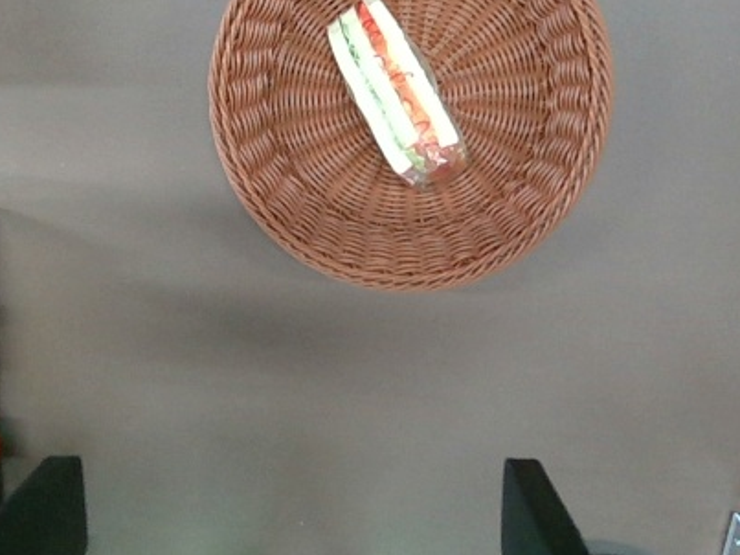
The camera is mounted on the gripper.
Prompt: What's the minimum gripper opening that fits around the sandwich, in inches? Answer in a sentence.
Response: The estimated width of the sandwich is 2.1 in.

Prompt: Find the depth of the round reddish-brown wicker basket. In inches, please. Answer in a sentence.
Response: The distance from the camera to the round reddish-brown wicker basket comes out to 22.4 in.

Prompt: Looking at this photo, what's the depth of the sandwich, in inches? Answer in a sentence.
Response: The distance from the camera to the sandwich comes out to 18.9 in.

